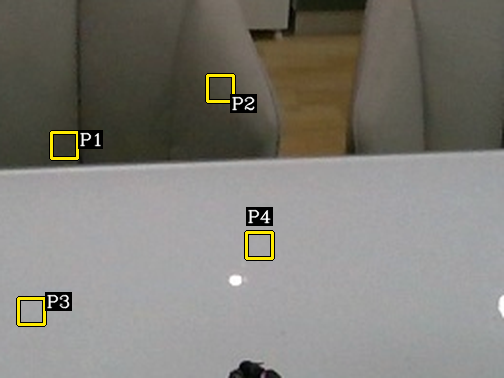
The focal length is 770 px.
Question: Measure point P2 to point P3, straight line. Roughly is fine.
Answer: 402 mm

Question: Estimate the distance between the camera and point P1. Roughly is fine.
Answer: 971 mm

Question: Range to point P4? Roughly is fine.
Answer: 663 mm

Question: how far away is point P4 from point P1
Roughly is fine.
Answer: 407 mm

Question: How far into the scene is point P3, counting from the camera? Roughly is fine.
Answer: 572 mm

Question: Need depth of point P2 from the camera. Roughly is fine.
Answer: 890 mm

